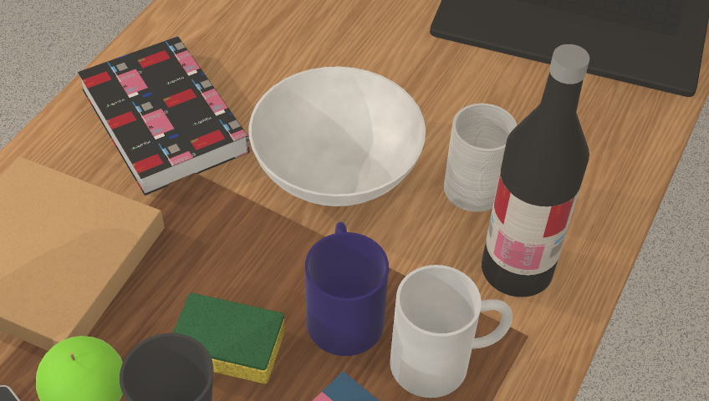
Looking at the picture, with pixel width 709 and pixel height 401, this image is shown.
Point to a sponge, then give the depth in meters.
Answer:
(234, 335), 0.969 meters

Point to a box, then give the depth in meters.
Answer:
[64, 251], 1.028 meters

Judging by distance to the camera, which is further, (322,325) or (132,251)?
(132,251)

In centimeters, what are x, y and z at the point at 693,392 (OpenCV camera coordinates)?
(64.4, 36.4, 192.4)

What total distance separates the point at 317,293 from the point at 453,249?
21.0 cm

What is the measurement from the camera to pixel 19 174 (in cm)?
109.0

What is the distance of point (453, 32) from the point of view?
1281 millimetres

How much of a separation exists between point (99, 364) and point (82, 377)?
0.063ft

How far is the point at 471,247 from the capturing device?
1.083m

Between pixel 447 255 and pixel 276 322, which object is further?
pixel 447 255

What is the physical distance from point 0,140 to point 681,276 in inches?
59.67

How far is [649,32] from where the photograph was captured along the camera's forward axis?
1288 mm

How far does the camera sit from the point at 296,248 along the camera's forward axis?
42.34 inches

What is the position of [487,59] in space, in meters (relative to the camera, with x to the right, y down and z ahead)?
(0.167, -0.176, 1.268)

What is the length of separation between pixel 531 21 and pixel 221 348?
61.3 cm

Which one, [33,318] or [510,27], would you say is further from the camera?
[510,27]

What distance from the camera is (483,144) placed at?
1124 millimetres

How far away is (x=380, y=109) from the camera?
1166 millimetres

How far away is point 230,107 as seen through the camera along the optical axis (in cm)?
120.6
